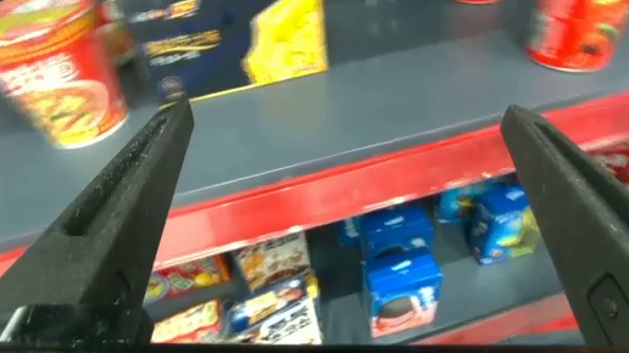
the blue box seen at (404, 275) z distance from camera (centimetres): 51.7
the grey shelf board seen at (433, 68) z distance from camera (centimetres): 37.9
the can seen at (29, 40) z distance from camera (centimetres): 26.1
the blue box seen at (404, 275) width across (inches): 4.0
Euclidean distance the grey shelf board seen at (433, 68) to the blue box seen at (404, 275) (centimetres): 28.0
